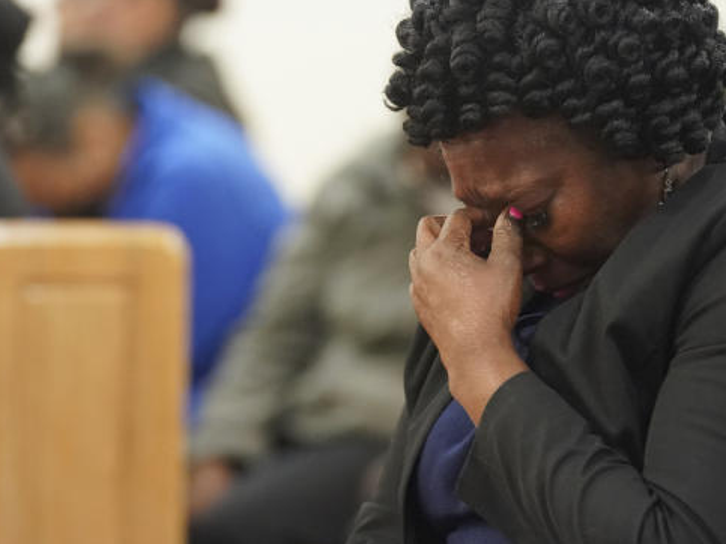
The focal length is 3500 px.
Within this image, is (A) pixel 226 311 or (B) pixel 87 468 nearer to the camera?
(B) pixel 87 468

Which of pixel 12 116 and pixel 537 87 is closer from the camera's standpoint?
pixel 537 87

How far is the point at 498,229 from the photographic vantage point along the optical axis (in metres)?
2.79

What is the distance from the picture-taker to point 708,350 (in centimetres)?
251

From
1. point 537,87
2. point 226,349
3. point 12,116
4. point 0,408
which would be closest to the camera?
point 537,87

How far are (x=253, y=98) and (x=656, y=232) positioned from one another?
794 cm

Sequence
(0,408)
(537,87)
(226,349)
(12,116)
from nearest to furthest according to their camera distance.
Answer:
(537,87)
(0,408)
(12,116)
(226,349)

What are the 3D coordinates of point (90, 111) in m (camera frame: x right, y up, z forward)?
(-0.65, 0.38, 8.31)

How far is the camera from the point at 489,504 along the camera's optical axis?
2647 millimetres

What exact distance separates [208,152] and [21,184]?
2.21 ft

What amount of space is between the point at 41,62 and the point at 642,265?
6.82 m

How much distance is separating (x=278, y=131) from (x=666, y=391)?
808 cm

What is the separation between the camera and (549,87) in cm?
263

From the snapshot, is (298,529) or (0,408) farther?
(298,529)

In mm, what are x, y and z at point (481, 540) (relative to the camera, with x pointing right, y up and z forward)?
(96, -217, 2834)

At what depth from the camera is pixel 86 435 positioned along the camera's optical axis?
5601 mm

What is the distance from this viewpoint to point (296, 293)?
24.2ft

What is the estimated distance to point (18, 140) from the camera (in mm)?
8181

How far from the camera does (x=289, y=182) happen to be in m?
10.6

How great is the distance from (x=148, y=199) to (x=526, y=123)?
17.1 ft

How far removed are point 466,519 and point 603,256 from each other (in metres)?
0.25

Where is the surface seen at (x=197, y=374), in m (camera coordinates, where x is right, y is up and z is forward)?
(-0.38, -0.23, 7.97)

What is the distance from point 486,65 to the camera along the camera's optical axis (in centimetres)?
264
